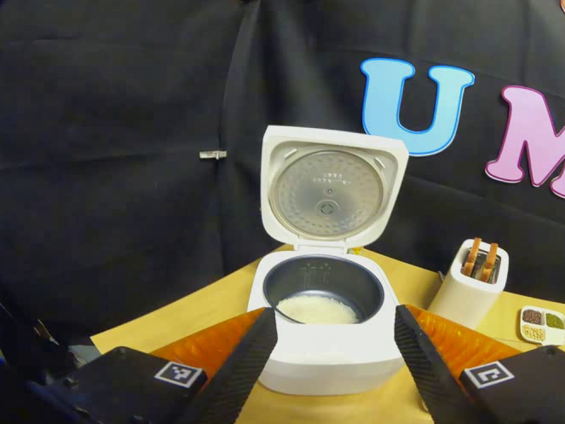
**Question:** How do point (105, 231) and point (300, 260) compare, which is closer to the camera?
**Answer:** point (300, 260)

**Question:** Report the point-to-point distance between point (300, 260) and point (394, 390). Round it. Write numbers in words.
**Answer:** thirty-three centimetres

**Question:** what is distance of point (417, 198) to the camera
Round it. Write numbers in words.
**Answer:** seventy centimetres

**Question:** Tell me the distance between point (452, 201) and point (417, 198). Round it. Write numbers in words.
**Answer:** eleven centimetres

